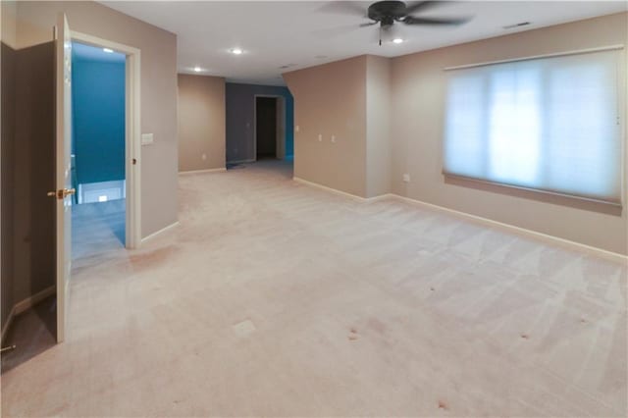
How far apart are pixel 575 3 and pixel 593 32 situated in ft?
2.08

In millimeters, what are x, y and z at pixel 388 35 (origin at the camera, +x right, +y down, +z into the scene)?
(722, -1688, 3623)

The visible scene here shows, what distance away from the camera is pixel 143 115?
3979 millimetres

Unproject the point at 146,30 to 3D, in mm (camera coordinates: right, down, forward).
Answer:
(-1781, -1896, 3957)

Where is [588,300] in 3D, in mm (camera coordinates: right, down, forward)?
(2130, 713, 2887)

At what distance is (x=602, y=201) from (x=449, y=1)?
2537 mm

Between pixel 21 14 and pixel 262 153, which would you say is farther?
pixel 262 153

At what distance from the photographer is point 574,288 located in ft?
10.2

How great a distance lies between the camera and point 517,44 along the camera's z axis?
4387mm

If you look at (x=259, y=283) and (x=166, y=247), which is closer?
(x=259, y=283)

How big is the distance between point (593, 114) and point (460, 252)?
75.7 inches

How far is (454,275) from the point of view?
10.9 ft

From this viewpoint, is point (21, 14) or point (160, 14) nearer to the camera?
point (21, 14)

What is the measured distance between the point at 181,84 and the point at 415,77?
5.61 meters

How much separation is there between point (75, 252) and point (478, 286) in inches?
152

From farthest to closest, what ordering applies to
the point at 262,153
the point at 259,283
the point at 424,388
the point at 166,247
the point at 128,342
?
1. the point at 262,153
2. the point at 166,247
3. the point at 259,283
4. the point at 128,342
5. the point at 424,388

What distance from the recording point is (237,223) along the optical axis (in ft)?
16.1

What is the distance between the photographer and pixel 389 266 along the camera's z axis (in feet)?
11.5

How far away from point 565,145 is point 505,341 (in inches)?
108

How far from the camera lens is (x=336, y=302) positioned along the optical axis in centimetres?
281

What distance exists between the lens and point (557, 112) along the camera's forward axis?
4.05 m

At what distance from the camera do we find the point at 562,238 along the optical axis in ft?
13.8

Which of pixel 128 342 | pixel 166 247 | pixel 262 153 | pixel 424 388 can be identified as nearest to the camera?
pixel 424 388
